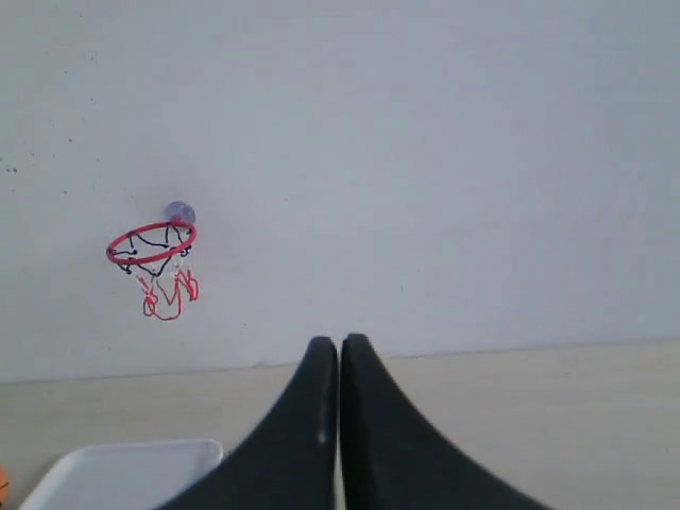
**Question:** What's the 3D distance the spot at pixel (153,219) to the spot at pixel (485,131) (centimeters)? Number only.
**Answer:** 43.3

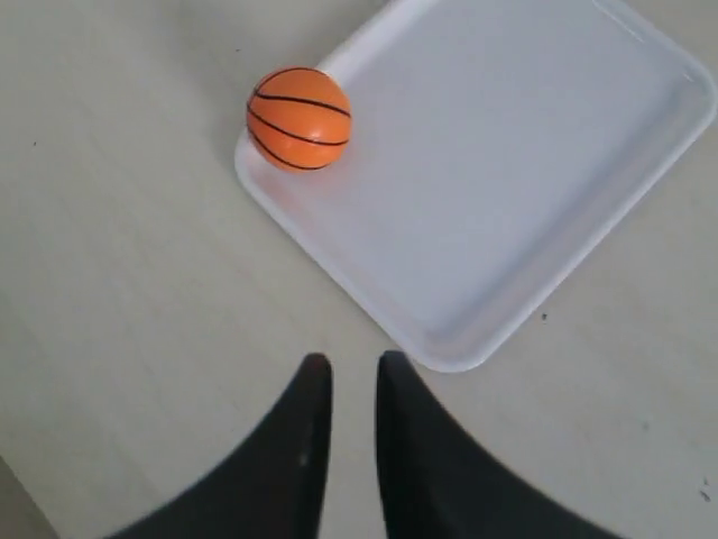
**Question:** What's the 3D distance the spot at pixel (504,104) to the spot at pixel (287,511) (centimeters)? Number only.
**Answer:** 32.6

